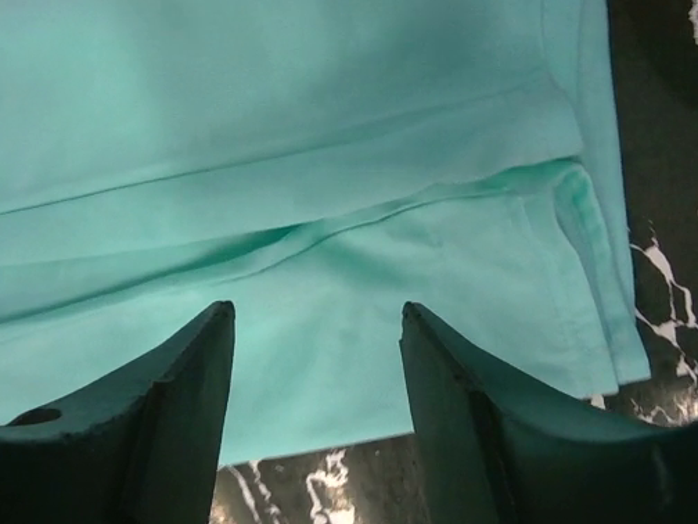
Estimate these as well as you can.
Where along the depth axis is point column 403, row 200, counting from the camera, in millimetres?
205

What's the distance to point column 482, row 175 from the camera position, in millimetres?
199

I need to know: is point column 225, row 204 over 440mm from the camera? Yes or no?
no

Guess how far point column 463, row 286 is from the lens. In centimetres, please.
22

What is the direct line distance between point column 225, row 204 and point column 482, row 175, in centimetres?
10

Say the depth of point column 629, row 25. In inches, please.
7

